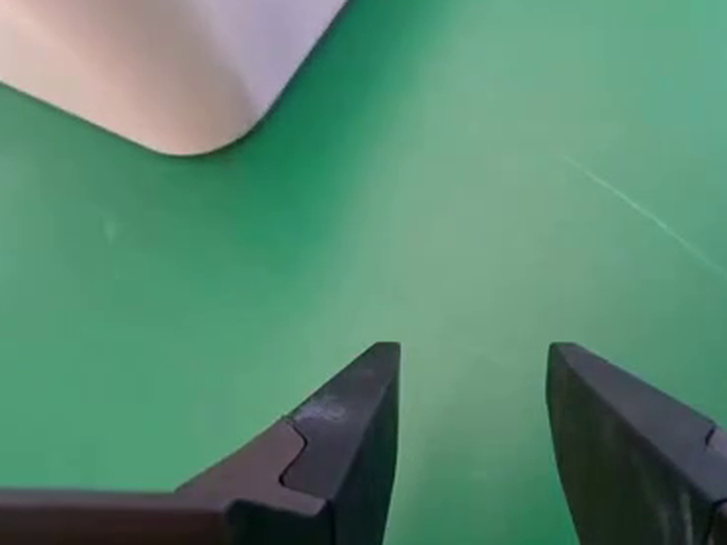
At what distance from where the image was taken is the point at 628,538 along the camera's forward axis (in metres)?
0.07

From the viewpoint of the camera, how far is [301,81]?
0.19 m

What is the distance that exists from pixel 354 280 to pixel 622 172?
2.92 inches

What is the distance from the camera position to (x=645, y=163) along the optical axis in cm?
15.9

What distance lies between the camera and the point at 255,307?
0.16 meters

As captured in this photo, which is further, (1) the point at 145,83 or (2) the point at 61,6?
(1) the point at 145,83

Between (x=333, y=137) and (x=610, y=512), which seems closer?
(x=610, y=512)

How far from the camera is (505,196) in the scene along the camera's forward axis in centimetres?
16.3

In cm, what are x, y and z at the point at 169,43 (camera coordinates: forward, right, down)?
(14.4, -4.4, -5.2)

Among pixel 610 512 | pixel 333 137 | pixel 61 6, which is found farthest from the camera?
pixel 333 137

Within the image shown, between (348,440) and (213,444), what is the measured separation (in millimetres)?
89

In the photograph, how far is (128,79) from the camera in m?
0.15

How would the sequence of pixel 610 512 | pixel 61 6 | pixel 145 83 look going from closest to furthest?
1. pixel 610 512
2. pixel 61 6
3. pixel 145 83

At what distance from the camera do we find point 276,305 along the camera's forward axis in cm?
16.2

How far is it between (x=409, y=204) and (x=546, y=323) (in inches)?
1.85

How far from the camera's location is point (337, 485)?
0.213 feet

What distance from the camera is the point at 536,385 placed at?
0.14 m

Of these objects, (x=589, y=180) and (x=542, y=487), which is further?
(x=589, y=180)

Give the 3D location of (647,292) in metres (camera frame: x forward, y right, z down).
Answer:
(0.146, 0.067, 0.005)

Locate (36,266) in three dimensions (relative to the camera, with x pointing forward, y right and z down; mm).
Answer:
(180, -90, -2)

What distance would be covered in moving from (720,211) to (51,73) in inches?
6.85

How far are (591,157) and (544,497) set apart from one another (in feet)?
0.28
